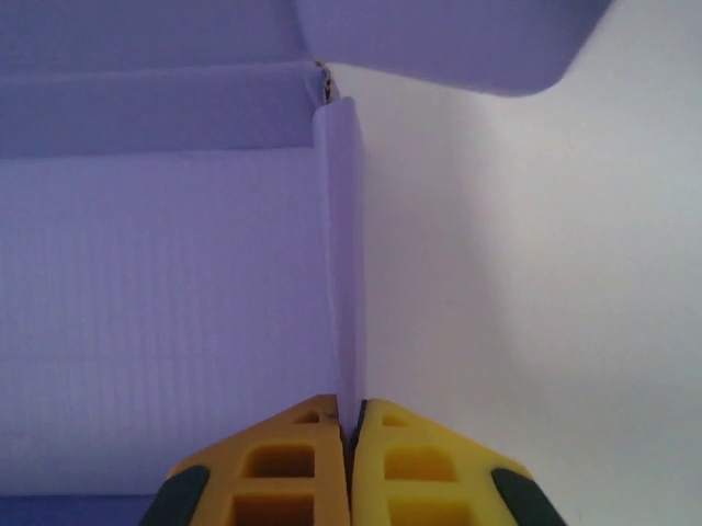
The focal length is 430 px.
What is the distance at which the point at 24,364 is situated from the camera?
129 mm

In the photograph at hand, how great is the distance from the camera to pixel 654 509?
4.26 inches

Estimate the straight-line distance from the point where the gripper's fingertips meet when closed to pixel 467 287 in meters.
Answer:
0.045

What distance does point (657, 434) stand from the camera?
107mm

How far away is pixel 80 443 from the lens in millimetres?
128

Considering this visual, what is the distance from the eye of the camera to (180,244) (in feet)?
0.408

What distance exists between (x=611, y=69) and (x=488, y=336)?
0.238 feet

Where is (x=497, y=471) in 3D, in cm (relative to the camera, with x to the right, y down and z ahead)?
(2.1, 3.1, 6.3)

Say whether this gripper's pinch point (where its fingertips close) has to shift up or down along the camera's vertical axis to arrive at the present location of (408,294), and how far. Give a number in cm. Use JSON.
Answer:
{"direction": "up", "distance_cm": 2.7}

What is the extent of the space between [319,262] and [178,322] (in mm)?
46

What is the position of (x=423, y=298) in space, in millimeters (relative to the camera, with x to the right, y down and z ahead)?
(19, 10, 115)

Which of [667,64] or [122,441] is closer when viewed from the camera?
[667,64]

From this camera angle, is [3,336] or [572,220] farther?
[3,336]

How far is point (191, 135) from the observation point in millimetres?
121

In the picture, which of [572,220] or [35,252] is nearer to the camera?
[572,220]

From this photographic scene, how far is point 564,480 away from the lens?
112 mm

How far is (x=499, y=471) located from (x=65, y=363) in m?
0.127

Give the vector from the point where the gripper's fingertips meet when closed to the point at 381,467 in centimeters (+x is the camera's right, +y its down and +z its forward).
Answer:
(0.3, -0.4, -2.9)

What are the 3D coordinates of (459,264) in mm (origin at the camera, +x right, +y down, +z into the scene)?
(28, 1, 112)

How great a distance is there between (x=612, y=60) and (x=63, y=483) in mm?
191

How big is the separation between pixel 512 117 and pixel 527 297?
4.6 centimetres

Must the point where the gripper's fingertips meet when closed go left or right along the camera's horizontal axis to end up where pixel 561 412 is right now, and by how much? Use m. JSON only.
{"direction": "right", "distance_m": 0.053}

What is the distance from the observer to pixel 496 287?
111 millimetres

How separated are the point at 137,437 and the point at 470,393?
0.097 m

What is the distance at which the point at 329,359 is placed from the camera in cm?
12.0
